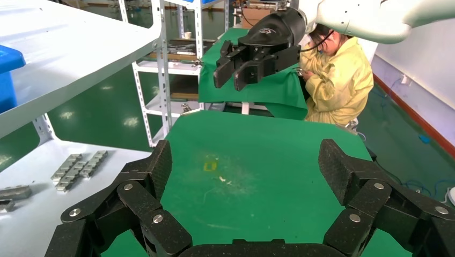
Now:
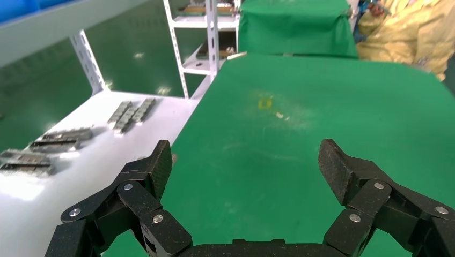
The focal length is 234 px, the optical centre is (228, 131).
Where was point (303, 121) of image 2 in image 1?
[244, 186]
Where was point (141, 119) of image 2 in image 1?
[90, 174]
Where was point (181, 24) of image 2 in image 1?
[145, 69]
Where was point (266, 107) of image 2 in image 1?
[211, 170]
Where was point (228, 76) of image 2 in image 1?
[179, 134]
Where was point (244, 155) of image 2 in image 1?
[183, 224]
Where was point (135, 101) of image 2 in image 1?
[85, 154]
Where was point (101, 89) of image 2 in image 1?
[50, 138]
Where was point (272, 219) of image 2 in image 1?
out of view
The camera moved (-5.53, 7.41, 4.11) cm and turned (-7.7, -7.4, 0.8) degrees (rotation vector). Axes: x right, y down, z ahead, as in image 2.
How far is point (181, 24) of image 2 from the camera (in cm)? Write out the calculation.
Same point in image 1: (145, 69)
Lens distortion: small
Corrected for the turn = (145, 69) rotated by (7.7, 7.4, -0.8) degrees = (174, 38)
Shift in y = 38 - 24 = 14 px
Pixels from centre = 38 - 131 = -93 px
Depth = (focal length * move down - pixels from centre * move ahead) / shift = (234 * 7.41 - (-93) * 4.11) / 14 = (1733.94 - (-382.23)) / 14 = 2116.17 / 14 = 151.2 cm
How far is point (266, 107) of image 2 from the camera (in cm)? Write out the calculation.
Same point in image 1: (211, 170)
Lens distortion: small
Corrected for the turn = (211, 170) rotated by (7.7, 7.4, -0.8) degrees = (242, 138)
Shift in y = 138 - 107 = 31 px
Pixels from centre = 138 - 131 = 7 px
Depth = (focal length * move down - pixels from centre * move ahead) / shift = (234 * 7.41 - 7 * 4.11) / 31 = (1733.94 - 28.77) / 31 = 1705.17 / 31 = 55.0 cm
